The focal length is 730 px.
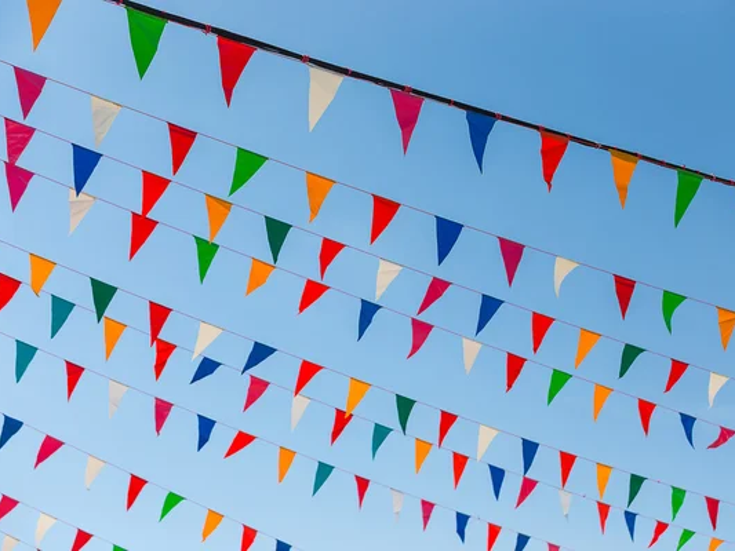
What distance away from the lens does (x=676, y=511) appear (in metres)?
7.50

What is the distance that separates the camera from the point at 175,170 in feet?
15.9

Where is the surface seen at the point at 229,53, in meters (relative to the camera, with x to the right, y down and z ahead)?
(-0.74, -1.20, 3.93)

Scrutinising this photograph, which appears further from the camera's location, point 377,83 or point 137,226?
point 137,226

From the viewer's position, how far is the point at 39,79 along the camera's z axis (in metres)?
4.60

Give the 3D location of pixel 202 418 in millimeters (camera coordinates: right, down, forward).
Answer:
(-1552, 1339, 6860)

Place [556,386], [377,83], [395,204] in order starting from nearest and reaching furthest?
[377,83]
[395,204]
[556,386]

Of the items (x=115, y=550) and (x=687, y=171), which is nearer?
(x=687, y=171)

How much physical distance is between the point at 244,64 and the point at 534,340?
11.3 ft

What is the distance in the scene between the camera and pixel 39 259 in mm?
5787

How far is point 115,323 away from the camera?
247 inches

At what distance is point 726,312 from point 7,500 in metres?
6.85

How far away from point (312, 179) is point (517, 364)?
2604 mm

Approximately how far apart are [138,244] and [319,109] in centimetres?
225

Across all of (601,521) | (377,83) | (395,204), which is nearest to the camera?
(377,83)

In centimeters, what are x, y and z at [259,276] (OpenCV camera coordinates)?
(-87, 1, 593)

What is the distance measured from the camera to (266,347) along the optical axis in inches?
251

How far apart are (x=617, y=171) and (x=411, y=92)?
1.38m

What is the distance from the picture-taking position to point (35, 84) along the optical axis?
459 cm

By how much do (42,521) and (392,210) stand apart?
511 cm

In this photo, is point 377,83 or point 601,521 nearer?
point 377,83

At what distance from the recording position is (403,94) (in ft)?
13.5

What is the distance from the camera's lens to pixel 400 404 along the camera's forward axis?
6.63 meters
